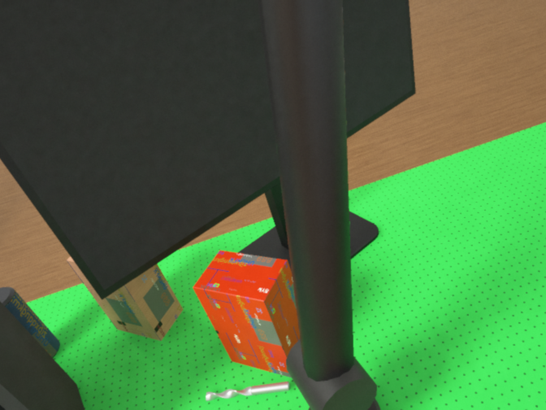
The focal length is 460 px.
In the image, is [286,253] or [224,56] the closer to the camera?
[224,56]

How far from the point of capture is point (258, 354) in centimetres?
59.5

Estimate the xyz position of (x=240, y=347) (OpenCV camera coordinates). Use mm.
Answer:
(-42, 188, 605)

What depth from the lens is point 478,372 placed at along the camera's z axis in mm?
538

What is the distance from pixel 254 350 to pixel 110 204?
25.6cm

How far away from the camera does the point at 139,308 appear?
0.667 meters

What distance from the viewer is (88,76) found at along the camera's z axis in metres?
0.486

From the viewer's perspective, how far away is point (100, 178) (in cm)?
53.2

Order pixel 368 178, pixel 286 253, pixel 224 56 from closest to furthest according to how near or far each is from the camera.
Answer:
pixel 224 56 → pixel 286 253 → pixel 368 178

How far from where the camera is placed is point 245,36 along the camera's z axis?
57.5 centimetres

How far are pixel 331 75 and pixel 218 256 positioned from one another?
36.1 cm

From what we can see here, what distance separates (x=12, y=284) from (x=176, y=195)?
2081 millimetres

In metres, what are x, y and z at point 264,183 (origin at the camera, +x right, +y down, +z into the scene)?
(-0.012, -0.032, 0.679)

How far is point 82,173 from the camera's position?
0.518 m

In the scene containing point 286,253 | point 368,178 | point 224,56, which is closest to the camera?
point 224,56

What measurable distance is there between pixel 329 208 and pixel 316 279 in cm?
6.6

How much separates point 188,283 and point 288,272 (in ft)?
0.979

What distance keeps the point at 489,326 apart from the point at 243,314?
0.320 metres

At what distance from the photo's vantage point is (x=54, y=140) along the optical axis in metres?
0.489

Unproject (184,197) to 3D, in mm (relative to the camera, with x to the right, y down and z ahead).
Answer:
(-115, -10, 606)

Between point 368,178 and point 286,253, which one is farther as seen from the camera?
point 368,178

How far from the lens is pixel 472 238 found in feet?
2.319
